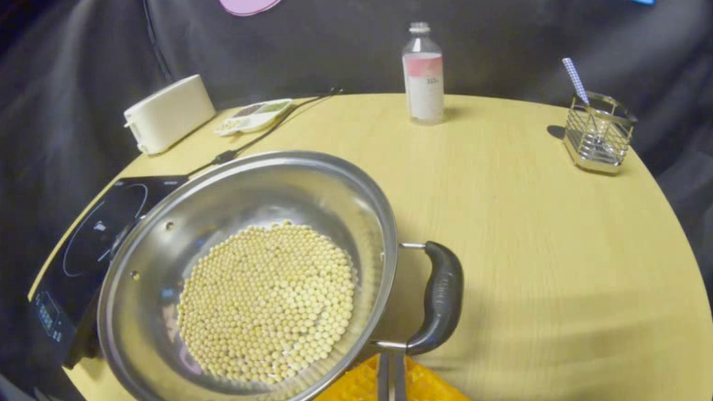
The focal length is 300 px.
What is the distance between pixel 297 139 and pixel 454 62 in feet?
1.19

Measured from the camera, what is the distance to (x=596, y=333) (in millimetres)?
152

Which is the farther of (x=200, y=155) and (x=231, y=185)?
(x=200, y=155)

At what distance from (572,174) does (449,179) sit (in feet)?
0.56

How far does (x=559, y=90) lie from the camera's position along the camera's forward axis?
0.47 metres

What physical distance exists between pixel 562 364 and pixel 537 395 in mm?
34

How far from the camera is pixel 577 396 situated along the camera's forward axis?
11.7cm

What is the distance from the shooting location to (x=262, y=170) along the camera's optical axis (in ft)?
0.96

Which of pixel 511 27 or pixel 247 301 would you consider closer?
pixel 247 301

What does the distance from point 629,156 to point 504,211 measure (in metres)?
0.31

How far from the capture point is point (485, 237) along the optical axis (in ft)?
0.85

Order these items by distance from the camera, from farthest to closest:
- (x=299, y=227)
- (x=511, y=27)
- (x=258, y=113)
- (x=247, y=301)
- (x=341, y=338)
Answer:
1. (x=258, y=113)
2. (x=511, y=27)
3. (x=299, y=227)
4. (x=247, y=301)
5. (x=341, y=338)

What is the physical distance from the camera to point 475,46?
0.49m

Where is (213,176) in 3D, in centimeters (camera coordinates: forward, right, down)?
(29.7, -15.8, -3.4)

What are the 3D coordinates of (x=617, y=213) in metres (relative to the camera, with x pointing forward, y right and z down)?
(0.245, 0.301, 0.003)

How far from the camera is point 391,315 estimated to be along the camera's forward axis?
21.3 centimetres

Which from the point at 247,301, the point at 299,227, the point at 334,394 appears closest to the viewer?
the point at 334,394

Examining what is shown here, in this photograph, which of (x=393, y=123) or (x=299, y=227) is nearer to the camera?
(x=299, y=227)

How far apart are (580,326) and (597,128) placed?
30.3 centimetres

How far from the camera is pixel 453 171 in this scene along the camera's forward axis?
1.153ft

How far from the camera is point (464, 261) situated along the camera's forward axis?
0.790 feet

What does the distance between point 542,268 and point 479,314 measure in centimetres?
8.0

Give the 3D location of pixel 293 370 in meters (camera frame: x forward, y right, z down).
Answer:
(0.179, -0.051, 0.138)
